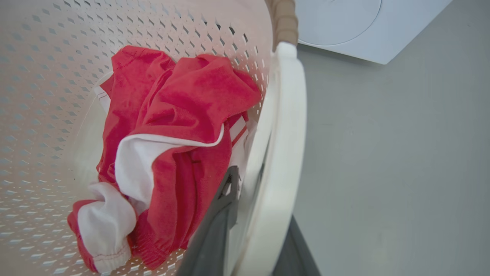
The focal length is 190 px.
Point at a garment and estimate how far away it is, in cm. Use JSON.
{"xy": [176, 128], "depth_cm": 12.5}
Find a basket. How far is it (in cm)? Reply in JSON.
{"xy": [63, 36], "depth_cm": 18.5}
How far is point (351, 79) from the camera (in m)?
0.221
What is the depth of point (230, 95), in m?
0.136
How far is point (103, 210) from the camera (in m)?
0.128
